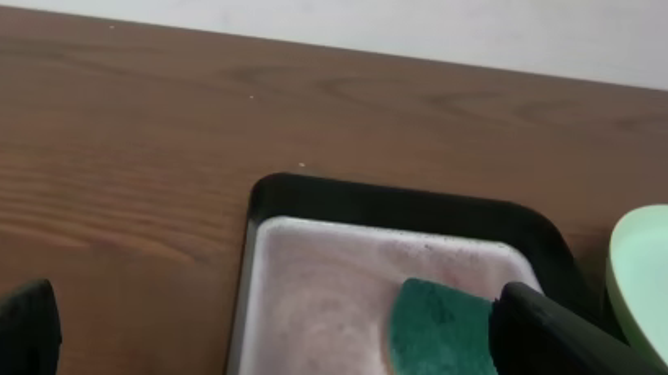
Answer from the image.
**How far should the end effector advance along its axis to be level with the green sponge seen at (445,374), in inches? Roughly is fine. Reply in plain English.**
The remaining forward travel before the fingers are even with the green sponge seen at (445,374) is 4 in.

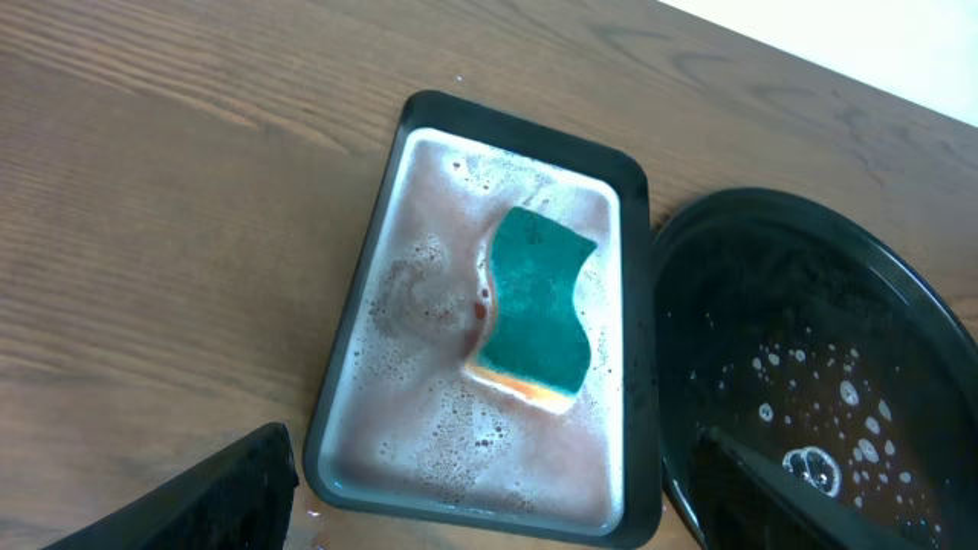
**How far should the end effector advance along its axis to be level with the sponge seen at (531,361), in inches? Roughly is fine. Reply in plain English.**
The remaining forward travel before the fingers are even with the sponge seen at (531,361) is 6 in.

